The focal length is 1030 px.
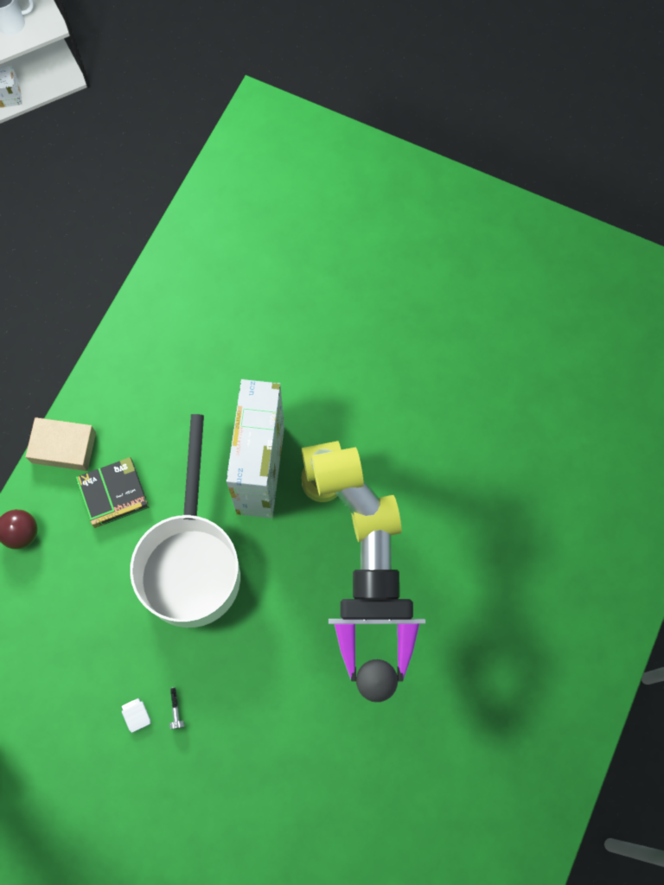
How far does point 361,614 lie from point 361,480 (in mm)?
182

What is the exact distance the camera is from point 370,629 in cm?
170.8

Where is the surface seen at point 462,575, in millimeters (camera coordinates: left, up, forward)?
(-219, -223, 1738)

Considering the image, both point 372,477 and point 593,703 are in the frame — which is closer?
point 593,703

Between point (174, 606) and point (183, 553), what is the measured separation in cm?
8.9

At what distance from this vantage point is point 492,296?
6.215 ft

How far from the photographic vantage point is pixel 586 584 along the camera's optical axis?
173.6cm

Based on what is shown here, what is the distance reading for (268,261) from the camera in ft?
6.262

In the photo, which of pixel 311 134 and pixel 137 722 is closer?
pixel 137 722

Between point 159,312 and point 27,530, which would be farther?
point 159,312

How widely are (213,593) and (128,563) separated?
153 mm

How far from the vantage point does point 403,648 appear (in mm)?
1388

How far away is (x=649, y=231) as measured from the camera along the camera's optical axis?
2.761 meters

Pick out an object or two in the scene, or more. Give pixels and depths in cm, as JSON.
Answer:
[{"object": "ball", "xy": [377, 680], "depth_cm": 136.9}]

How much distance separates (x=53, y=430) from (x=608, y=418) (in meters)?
0.966

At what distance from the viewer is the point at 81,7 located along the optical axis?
2951 millimetres

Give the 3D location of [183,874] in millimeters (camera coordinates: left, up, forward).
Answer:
(228, -665, 1592)

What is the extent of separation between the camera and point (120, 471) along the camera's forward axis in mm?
1757
